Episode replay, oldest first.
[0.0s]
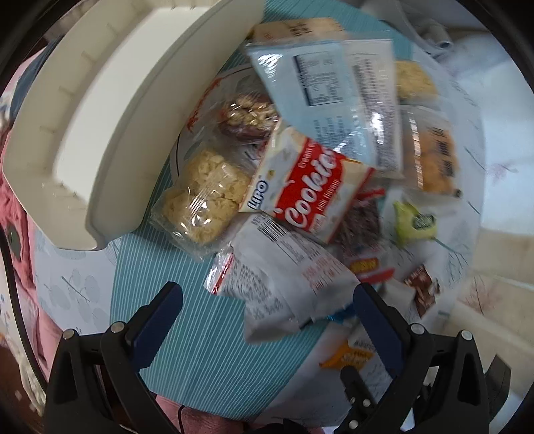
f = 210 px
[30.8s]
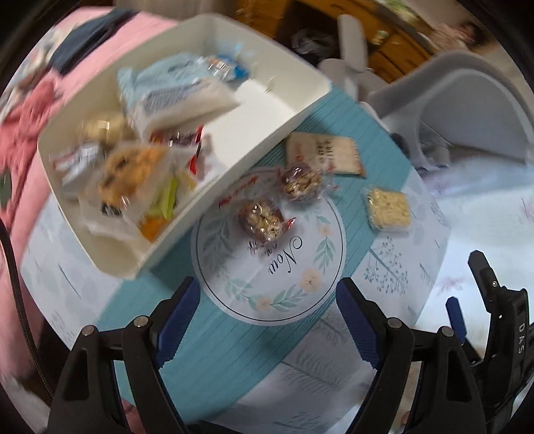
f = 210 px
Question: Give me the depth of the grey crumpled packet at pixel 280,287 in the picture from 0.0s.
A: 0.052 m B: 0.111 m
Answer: B: 0.111 m

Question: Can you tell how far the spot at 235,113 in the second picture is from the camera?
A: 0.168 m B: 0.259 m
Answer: B: 0.259 m

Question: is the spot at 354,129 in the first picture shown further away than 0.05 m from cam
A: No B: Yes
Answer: B: Yes

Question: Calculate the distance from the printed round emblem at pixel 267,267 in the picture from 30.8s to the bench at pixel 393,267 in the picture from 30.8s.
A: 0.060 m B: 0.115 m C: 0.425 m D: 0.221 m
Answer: D: 0.221 m

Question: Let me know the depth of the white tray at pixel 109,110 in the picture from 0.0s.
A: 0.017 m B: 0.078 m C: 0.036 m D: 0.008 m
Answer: B: 0.078 m

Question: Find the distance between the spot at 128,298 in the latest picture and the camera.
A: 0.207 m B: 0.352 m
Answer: A: 0.207 m

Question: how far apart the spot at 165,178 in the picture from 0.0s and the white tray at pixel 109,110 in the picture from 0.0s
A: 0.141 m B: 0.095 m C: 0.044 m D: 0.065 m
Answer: B: 0.095 m

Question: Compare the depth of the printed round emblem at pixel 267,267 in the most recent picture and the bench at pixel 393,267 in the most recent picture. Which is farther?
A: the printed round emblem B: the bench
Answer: B: the bench

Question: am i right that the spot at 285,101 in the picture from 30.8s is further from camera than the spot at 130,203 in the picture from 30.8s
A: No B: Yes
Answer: B: Yes

